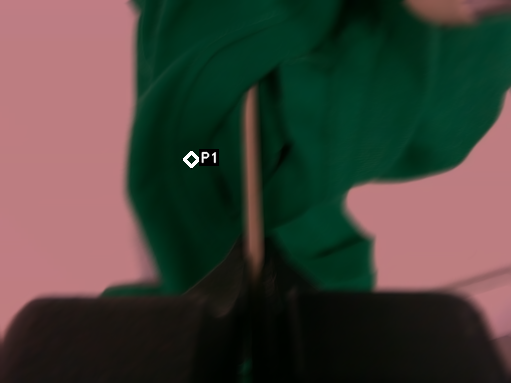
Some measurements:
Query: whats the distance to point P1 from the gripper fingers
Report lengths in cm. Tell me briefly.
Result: roughly 4.8 cm
